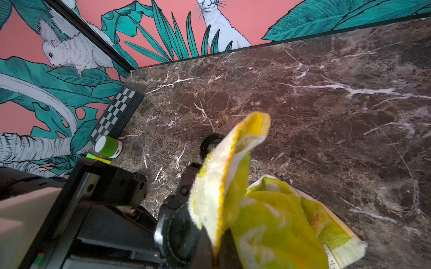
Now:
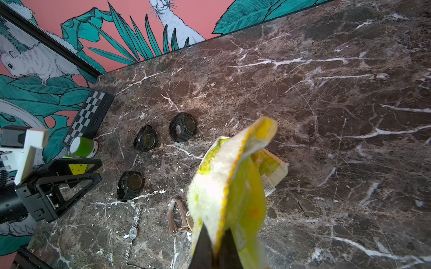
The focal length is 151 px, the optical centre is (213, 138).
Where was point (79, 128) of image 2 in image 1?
[106, 125]
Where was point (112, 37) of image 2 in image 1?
[150, 33]
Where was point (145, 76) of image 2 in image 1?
[179, 79]
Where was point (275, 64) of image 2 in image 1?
[350, 92]
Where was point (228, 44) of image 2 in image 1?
[282, 55]
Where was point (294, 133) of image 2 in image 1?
[377, 197]
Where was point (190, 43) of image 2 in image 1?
[233, 47]
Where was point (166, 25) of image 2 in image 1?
[209, 25]
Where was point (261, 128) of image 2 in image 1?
moved
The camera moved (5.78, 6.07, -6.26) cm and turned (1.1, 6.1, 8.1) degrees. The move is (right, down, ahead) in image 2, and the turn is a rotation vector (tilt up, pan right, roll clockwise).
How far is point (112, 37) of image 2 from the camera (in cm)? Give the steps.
Match in image 1: (150, 33)
Lens distortion: small, but non-square pixels can throw off triangulation
Depth ≈ 57.9 cm
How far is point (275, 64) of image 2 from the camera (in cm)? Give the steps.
Match in image 1: (350, 92)
Lens distortion: small, but non-square pixels can throw off triangulation
Depth ≈ 36.9 cm
